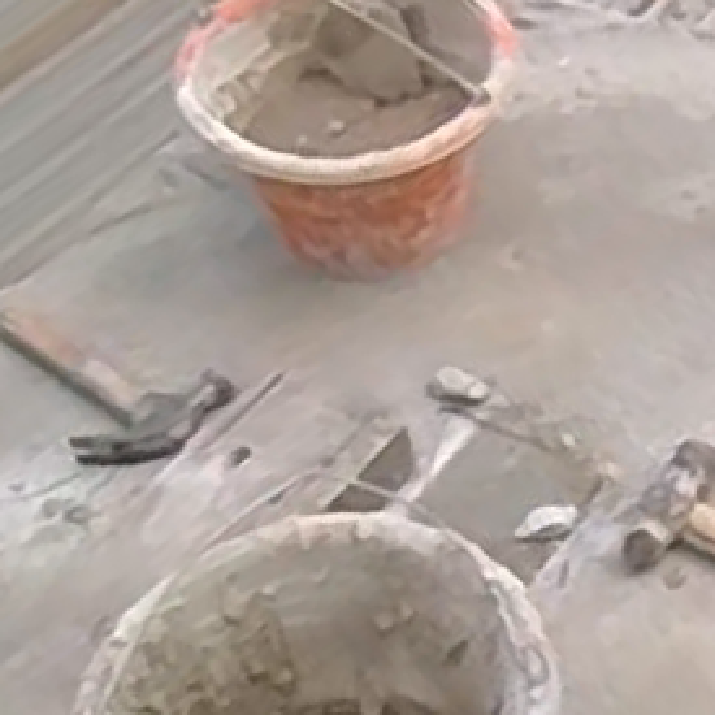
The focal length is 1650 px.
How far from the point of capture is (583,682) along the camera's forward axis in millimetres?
1059

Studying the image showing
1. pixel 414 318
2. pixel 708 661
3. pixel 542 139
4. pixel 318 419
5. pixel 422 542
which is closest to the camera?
pixel 422 542

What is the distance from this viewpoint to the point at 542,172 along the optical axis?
1.44m

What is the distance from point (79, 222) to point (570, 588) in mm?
555

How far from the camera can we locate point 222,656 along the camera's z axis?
3.228ft

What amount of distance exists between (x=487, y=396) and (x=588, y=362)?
82mm

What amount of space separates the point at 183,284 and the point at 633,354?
387 mm

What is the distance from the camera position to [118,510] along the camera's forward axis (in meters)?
1.17

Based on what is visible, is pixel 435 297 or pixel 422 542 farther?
pixel 435 297

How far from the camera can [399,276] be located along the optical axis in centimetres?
136.2

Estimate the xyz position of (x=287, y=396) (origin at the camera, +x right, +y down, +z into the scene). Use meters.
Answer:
(-0.051, 0.029, 1.214)

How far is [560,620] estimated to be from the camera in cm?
110.6

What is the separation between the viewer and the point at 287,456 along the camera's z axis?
1167 millimetres

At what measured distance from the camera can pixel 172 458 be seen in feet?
3.94

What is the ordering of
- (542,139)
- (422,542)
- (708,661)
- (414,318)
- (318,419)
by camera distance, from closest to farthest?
1. (422,542)
2. (708,661)
3. (318,419)
4. (414,318)
5. (542,139)

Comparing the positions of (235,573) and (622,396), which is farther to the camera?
(622,396)

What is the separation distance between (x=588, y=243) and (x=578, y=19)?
0.955 ft

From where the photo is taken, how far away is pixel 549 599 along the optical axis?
1119 mm

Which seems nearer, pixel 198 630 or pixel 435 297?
pixel 198 630

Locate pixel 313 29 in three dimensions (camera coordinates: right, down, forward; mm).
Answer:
(-35, -270, 1415)

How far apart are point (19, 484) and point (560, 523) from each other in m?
0.41

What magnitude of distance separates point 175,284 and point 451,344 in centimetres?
24.9

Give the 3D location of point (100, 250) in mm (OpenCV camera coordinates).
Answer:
(-211, -86, 1413)
